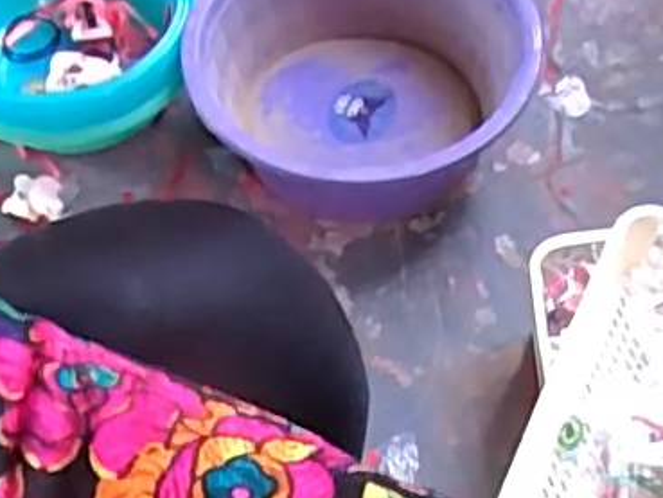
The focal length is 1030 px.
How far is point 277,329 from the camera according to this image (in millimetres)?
332

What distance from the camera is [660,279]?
0.73 m

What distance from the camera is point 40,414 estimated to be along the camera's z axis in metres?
0.23

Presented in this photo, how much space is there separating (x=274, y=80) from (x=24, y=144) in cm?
23.8

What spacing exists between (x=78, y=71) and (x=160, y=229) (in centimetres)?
68.0

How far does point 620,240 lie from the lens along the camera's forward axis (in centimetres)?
71.1

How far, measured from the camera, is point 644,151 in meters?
0.94

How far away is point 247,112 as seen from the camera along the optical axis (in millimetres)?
1002

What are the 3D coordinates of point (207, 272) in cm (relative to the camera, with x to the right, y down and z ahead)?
(-3.9, 0.8, 32.3)

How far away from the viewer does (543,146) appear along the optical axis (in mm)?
974

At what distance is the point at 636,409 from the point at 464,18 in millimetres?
445

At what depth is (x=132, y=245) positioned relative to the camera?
330 millimetres

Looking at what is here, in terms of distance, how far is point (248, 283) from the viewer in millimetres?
320

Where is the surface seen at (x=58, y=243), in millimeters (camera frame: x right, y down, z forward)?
(-88, -1, 334)

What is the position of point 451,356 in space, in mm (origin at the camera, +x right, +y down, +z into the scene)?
(97, 88, 832)
